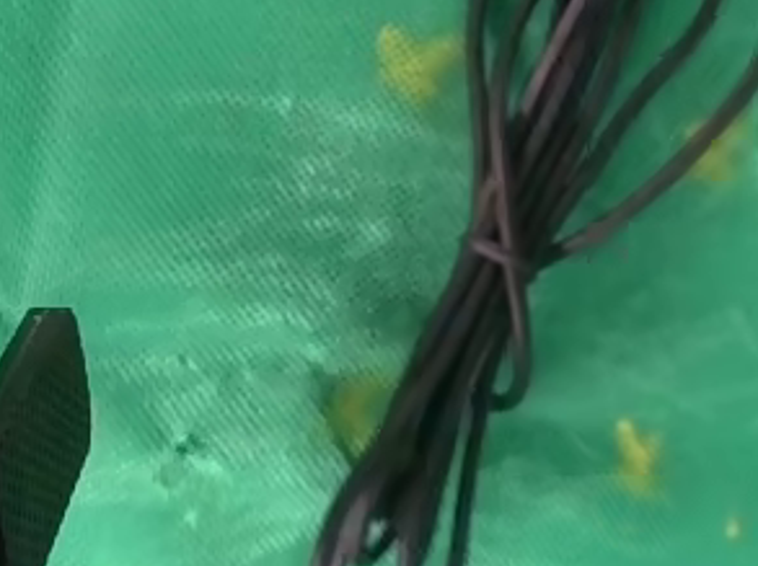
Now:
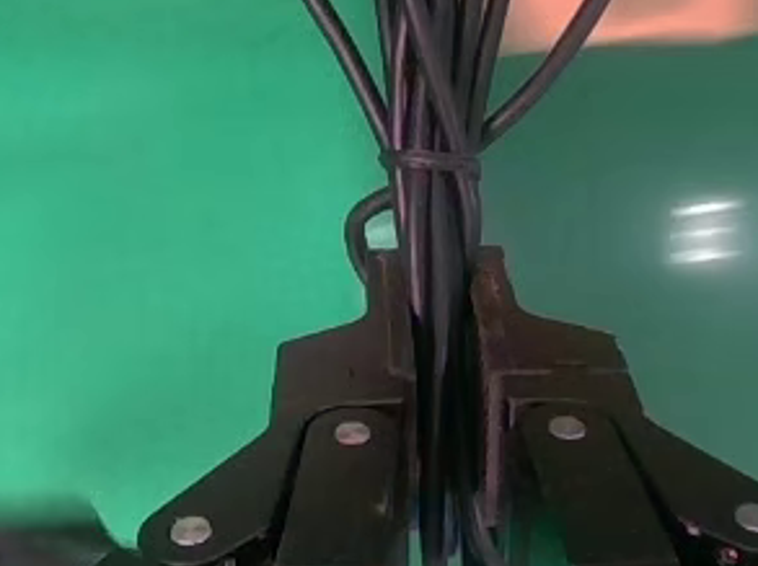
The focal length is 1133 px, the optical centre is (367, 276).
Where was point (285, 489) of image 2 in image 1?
on the gripper
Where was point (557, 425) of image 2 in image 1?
on the gripper
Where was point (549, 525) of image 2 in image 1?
on the gripper
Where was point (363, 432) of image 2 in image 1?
on the gripper
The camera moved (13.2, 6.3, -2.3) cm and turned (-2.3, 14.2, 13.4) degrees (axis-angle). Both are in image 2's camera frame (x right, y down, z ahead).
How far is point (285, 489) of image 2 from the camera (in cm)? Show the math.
Match in image 1: it moves with the camera, so can't triangulate
Depth by eye ≈ 11.0 cm
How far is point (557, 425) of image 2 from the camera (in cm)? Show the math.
Match in image 1: it moves with the camera, so can't triangulate
Depth by eye ≈ 11.6 cm
